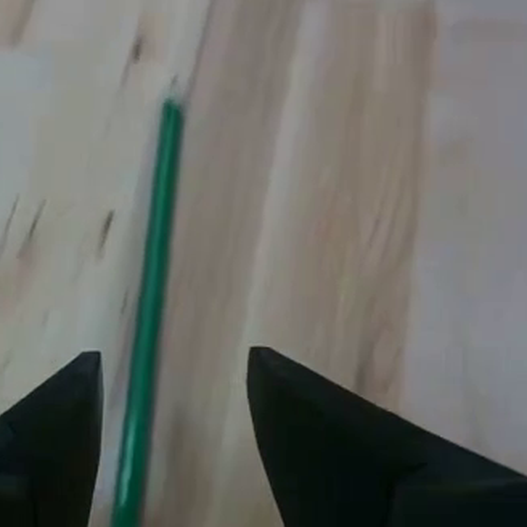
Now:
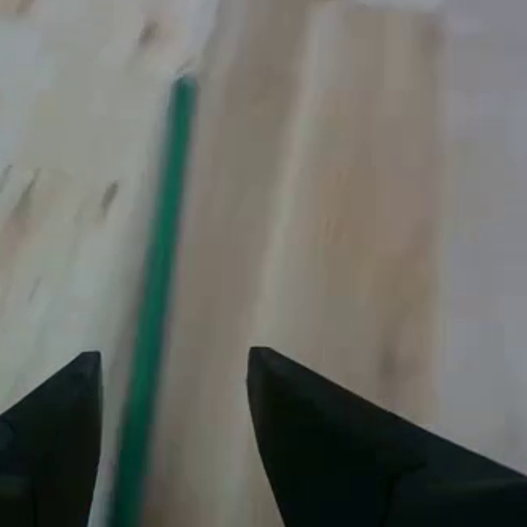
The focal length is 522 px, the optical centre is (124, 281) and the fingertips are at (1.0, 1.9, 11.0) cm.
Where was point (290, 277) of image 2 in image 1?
[275, 292]
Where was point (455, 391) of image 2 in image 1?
[428, 396]
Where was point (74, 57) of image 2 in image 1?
[69, 81]
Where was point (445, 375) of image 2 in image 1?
[420, 381]
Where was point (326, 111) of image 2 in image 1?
[313, 119]
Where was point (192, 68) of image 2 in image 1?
[179, 86]
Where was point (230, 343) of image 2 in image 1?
[220, 358]
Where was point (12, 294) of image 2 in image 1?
[25, 328]
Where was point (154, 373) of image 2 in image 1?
[152, 384]
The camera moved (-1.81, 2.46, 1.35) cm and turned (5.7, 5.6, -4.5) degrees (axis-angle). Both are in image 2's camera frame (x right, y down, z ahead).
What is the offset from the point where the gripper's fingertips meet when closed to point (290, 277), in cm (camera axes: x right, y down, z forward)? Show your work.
In image 1: (275, 292)
Lens distortion: small
Without the rotation = (275, 292) rotated by (-5.7, -5.6, 4.5) degrees = (219, 353)
Disparity in y = 353 − 277 = 76 px
Pixels from centre = 353 − 281 = 72 px
Depth = (focal length × move down − pixels from centre × move ahead) ÷ disparity = (522 × 2.46 − 72 × 1.35) ÷ 76 = (1284.12 − 97.2) ÷ 76 = 1186.92 ÷ 76 = 15.6 cm
Right of the camera = (x − centre x) × depth ÷ focal length = (290 − 124) × 15.6 ÷ 522 = 5.0 cm
Down from the camera = (y − centre y) × depth ÷ focal length = (277 − 281) × 15.6 ÷ 522 = -0.1 cm
From the fingertips = (right, down, depth) − fingertips = (5.0, -0.1, 15.6) − (1.0, 1.9, 11.0) = (4.0, -2.0, 4.6) cm
Between the fingers? no
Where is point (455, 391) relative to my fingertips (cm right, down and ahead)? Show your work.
In image 1: (428, 396)
Lens distortion: small
Without the rotation = (428, 396) rotated by (-5.7, -5.6, 4.5) degrees = (359, 466)
Disparity in x = 359 − 455 = -96 px
Pixels from centre = 359 − 124 = 235 px
Depth = (focal length × move right − pixels from centre × move ahead) ÷ disparity = (522 × (-1.81) − 235 × 1.35) ÷ (-96) = (-944.82 − 317.25) ÷ (-96) = -1262.07 ÷ (-96) = 13.1 cm
Right of the camera = (x − centre x) × depth ÷ focal length = (455 − 124) × 13.1 ÷ 522 = 8.3 cm
Down from the camera = (y − centre y) × depth ÷ focal length = (391 − 281) × 13.1 ÷ 522 = 2.8 cm
From the fingertips = (right, down, depth) − fingertips = (8.3, 2.8, 13.1) − (1.0, 1.9, 11.0) = (7.3, 0.9, 2.1) cm
Between the fingers? no
